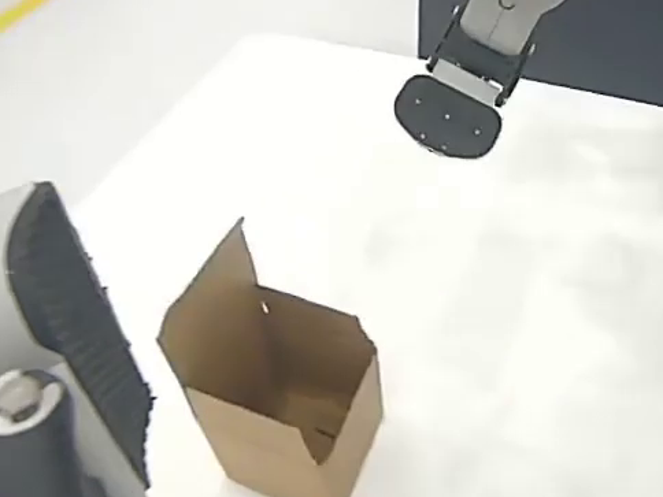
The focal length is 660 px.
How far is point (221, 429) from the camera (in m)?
0.364
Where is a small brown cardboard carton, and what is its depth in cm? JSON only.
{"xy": [280, 375], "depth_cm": 45.8}
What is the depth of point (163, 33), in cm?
207.2
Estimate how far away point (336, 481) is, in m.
0.385
